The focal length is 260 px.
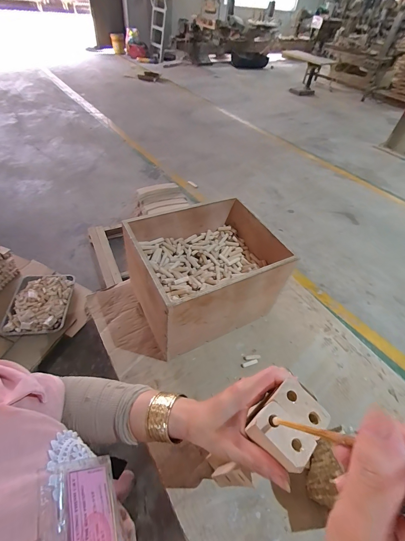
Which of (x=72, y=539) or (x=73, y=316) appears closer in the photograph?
(x=72, y=539)

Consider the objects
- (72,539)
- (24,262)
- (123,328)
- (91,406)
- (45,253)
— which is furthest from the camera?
(45,253)

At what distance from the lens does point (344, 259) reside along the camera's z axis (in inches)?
84.87

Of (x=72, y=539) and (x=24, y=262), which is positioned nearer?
(x=72, y=539)

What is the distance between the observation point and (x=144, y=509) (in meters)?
1.098

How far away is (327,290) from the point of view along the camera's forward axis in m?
2.065

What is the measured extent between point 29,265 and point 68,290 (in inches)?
19.41

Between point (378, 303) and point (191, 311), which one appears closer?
point (191, 311)

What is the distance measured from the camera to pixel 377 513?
0.360ft

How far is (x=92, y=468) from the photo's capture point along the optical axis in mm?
261

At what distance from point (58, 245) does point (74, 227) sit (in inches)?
8.21

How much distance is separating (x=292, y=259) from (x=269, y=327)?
24.6cm

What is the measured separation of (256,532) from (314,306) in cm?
53.8

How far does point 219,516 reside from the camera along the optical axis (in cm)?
46.0

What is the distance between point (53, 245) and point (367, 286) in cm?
267.7

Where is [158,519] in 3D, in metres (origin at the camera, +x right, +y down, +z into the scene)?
(-0.181, 1.030, 1.075)

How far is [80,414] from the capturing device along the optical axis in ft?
1.098

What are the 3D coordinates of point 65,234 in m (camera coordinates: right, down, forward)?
(-1.228, -0.327, 2.328)

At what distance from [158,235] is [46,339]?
1144mm

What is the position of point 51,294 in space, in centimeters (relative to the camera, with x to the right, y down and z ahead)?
(-90.6, 14.6, 155.3)

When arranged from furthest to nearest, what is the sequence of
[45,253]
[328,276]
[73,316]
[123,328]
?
[45,253]
[328,276]
[73,316]
[123,328]

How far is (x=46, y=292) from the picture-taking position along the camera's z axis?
1562 millimetres

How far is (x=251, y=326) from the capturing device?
2.394ft
